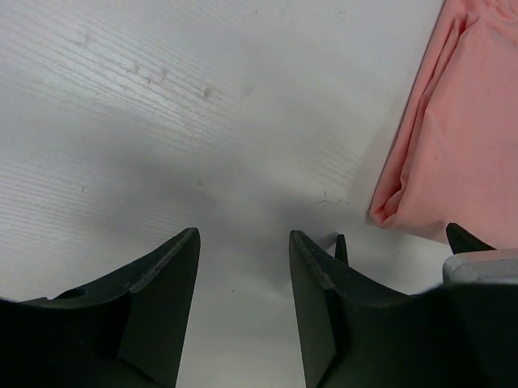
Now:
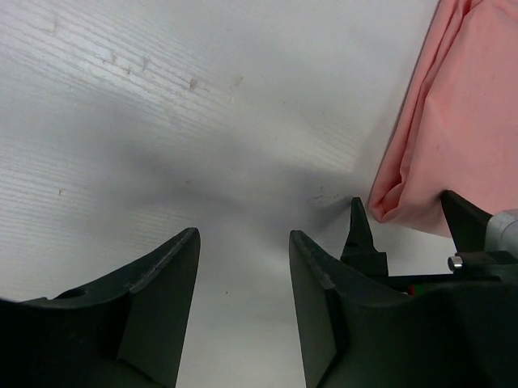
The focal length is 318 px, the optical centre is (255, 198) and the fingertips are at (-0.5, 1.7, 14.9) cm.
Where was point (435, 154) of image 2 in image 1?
[433, 163]
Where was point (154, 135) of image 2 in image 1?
[169, 139]
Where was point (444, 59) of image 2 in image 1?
[442, 74]
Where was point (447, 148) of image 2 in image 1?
[446, 158]
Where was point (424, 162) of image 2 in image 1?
[423, 170]
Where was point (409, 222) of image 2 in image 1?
[408, 228]
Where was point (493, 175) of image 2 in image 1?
[491, 184]
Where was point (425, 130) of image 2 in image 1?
[424, 140]
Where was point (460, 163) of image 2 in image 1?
[458, 173]
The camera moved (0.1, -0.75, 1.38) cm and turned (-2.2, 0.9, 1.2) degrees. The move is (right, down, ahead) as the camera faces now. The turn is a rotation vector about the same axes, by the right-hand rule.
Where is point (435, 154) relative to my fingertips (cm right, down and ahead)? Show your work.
In image 1: (433, 163)
Lens distortion: small
Without the rotation = (433, 163) rotated by (2.2, -0.9, -1.2) degrees = (427, 147)
Shift in x = 427 − 435 = -8 px, too small to triangulate
Estimated depth ≈ 24.3 cm
Right of the camera ≈ 13.9 cm
Down from the camera ≈ -3.5 cm
Offset = (right, down, depth) − fingertips = (13.9, -3.5, 24.3) − (-0.5, 1.7, 14.9) = (14.4, -5.2, 9.4) cm
Is that point where the fingertips would close? no
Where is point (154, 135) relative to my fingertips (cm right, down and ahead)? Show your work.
In image 1: (169, 139)
Lens distortion: small
Without the rotation = (169, 139) rotated by (2.2, -0.9, -1.2) degrees = (162, 128)
Shift in x = 162 − 154 = 8 px, too small to triangulate
Estimated depth ≈ 19.4 cm
Right of the camera = (x − centre x) × depth / focal length = (154 − 255) × 19.4 / 318 = -6.2 cm
Down from the camera = (y − centre y) × depth / focal length = (135 − 198) × 19.4 / 318 = -3.8 cm
Offset = (right, down, depth) − fingertips = (-6.2, -3.8, 19.4) − (-0.5, 1.7, 14.9) = (-5.7, -5.5, 4.5) cm
Is that point where the fingertips would close? no
